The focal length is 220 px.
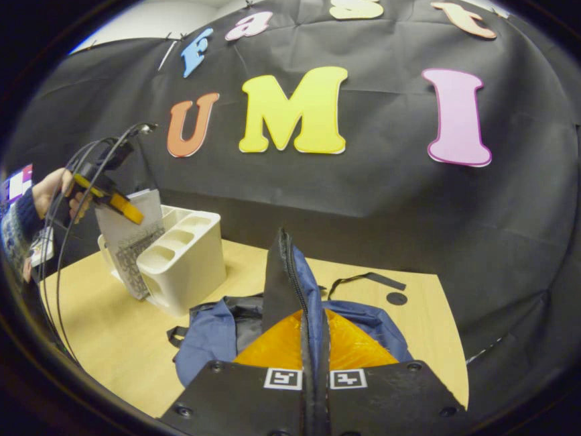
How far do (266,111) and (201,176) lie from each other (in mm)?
369

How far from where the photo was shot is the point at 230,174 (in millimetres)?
717

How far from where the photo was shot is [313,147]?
569 mm

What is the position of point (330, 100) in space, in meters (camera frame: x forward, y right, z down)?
(0.514, 0.098, -0.365)

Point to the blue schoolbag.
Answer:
(214, 334)

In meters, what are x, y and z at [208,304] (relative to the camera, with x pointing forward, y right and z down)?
(0.423, -0.185, 0.207)

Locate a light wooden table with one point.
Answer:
(107,327)

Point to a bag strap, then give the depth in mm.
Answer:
(387, 282), 527 mm

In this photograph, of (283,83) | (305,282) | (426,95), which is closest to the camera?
(305,282)

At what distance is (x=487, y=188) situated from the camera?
1.209ft

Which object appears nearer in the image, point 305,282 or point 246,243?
point 305,282

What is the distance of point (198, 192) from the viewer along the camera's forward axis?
2.655 feet

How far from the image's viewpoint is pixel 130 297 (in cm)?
42.9

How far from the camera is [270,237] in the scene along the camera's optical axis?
71.1 centimetres

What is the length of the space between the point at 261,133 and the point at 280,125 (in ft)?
0.238

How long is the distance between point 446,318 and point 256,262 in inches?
21.94

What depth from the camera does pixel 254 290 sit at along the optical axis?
517 mm

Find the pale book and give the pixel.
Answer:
(131, 239)

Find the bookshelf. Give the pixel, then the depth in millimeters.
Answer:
[187,260], 405 millimeters

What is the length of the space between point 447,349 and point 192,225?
2.182 ft

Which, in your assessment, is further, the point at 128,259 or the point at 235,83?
the point at 235,83

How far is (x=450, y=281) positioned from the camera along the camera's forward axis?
481 millimetres
